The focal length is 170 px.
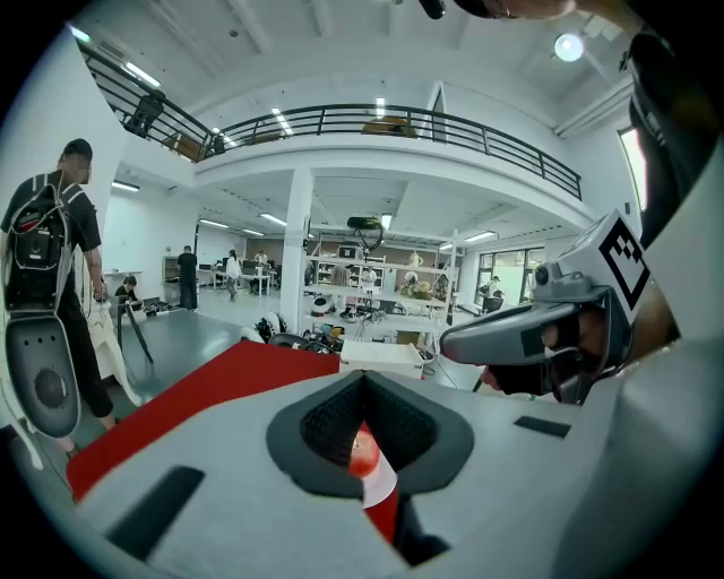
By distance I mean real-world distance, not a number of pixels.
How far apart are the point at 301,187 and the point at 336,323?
1.922 metres

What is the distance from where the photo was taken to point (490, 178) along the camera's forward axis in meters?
1.804

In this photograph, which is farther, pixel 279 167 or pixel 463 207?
pixel 463 207

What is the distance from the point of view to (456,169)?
6.003ft

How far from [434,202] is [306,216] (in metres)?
2.610

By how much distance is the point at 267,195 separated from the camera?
338.5 centimetres

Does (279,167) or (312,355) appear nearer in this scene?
(312,355)

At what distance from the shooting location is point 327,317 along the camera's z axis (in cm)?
239.9

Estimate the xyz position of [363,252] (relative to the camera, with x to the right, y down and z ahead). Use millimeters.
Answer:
(18, -492, 2421)

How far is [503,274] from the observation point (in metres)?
4.912

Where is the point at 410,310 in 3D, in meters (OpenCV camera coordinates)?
(0.903, 0.449, 3.147)

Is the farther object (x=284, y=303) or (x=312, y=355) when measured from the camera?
(x=284, y=303)

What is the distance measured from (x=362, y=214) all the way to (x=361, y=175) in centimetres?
243.2

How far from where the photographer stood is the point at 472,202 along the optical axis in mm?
2851

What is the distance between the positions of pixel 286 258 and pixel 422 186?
2.363 m

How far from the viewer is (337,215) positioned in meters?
4.907

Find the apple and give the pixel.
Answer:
[360,450]

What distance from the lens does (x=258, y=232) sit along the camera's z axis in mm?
5375
